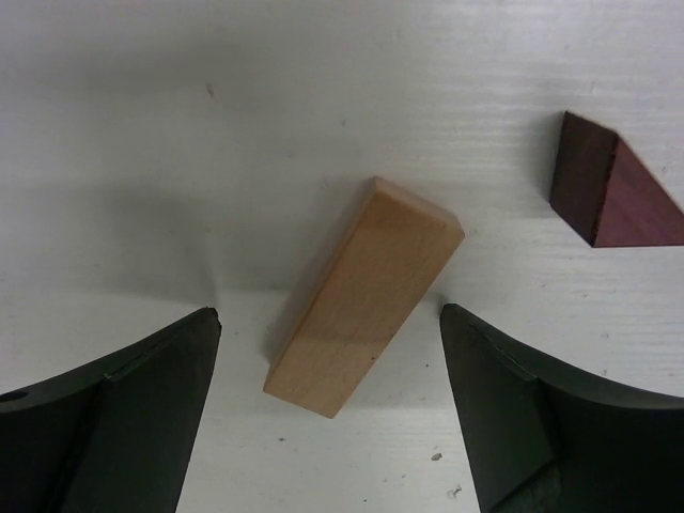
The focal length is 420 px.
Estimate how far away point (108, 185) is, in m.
0.14
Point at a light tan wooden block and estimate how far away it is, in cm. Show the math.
Location: (363, 299)
Edge pixels: (319, 281), (401, 326)
Size in pixels = sqrt((401 - 319)**2 + (326 - 281)**2) = 94 px
Real size ~ 3.1 cm
Depth = focal length * real size / size in pixels = 420 * 3.1 / 94 = 13.9 cm
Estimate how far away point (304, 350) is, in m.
0.15
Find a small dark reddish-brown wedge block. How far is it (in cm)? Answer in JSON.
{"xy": [609, 198], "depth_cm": 9.9}
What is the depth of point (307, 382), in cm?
15.4
